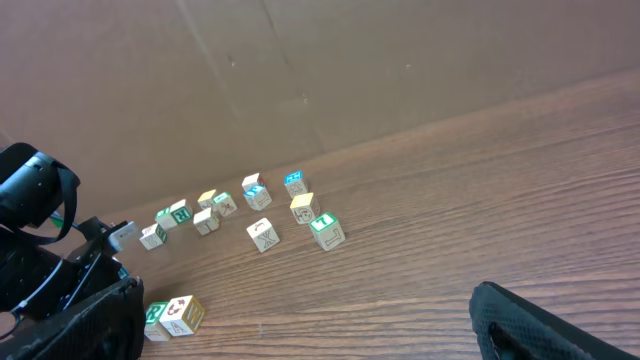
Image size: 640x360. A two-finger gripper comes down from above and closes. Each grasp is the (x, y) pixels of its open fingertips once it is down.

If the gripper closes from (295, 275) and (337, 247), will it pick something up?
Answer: No

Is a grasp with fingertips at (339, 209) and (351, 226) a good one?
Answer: No

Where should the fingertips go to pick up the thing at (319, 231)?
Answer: [[310, 251], [350, 226]]

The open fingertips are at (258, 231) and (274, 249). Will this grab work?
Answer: Yes

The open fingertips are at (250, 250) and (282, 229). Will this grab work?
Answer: Yes

